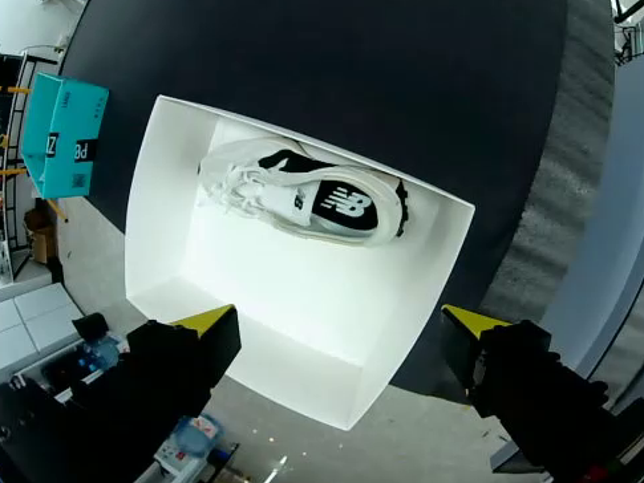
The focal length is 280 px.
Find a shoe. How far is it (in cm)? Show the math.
Position in the image: (264, 178)
Edge pixels: (289, 231), (314, 159)
Span in pixels = √((314 - 289)² + (231 - 159)²) = 76 px
True span ≈ 8.7 cm
Depth = focal length × true span / span in pixels = 280 × 8.7 / 76 = 32.1 cm
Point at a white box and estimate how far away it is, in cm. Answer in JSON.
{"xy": [335, 316], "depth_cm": 40.0}
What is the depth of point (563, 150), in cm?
31.1
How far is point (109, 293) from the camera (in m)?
1.69
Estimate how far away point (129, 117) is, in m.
0.47
